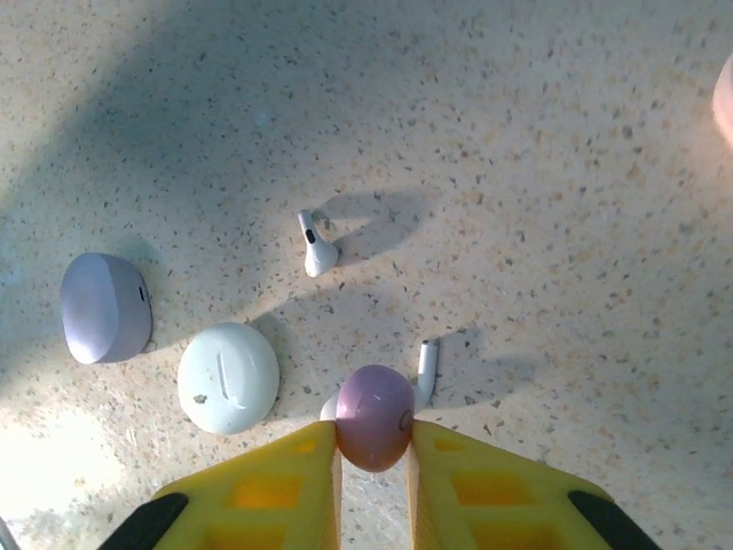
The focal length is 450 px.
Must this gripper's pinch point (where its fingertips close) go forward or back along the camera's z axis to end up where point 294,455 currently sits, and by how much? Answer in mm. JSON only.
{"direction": "back", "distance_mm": 17}

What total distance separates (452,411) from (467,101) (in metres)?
0.126

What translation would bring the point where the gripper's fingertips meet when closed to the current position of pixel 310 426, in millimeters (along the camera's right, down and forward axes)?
(-13, -6, -6)

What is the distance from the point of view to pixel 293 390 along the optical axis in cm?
20.0

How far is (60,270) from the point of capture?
0.914 ft

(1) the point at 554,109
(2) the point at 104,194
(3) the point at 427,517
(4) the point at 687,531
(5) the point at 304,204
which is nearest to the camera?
(3) the point at 427,517

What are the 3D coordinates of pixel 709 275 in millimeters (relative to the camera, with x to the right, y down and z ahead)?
(112, -1, 145)

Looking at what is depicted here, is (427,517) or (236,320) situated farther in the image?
(236,320)

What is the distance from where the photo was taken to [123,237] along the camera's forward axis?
0.259 m

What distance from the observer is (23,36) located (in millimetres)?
335

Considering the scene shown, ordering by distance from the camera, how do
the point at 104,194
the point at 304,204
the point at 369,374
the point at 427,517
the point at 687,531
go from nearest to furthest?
the point at 427,517 < the point at 369,374 < the point at 687,531 < the point at 304,204 < the point at 104,194

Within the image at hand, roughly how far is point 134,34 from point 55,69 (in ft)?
0.255

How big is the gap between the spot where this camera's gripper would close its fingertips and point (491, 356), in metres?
0.088

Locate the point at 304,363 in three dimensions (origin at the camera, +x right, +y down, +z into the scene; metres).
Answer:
(-0.029, 0.038, 0.200)

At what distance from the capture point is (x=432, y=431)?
84 millimetres

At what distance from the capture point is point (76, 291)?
0.749 ft

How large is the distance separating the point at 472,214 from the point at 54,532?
282 millimetres

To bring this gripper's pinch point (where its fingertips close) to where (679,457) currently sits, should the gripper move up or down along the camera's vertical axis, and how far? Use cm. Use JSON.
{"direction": "down", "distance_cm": 2.2}

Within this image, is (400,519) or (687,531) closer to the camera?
(687,531)

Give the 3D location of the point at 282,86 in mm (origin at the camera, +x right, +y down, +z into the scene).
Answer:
(-44, -98, 228)

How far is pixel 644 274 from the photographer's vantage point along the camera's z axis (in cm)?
15.2

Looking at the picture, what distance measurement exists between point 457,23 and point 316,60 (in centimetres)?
7.0

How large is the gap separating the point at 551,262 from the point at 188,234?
0.181 m

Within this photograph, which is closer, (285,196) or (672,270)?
(672,270)

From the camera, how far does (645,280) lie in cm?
15.2

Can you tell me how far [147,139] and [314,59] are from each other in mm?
115

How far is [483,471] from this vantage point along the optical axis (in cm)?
7.0
